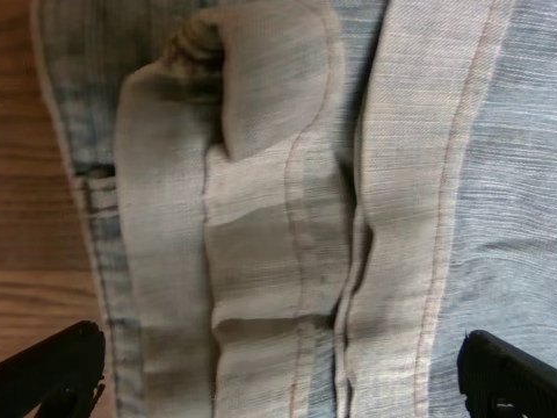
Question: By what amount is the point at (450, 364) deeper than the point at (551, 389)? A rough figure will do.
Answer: 0.09 metres

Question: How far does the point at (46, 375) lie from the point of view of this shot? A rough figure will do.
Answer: 0.07 metres

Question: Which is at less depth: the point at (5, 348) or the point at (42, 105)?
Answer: The point at (42, 105)

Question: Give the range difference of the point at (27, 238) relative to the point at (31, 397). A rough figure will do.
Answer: 0.07 metres

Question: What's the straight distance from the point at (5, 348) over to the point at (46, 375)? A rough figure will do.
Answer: 0.12 metres

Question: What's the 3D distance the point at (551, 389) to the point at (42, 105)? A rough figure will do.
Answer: 0.15 metres

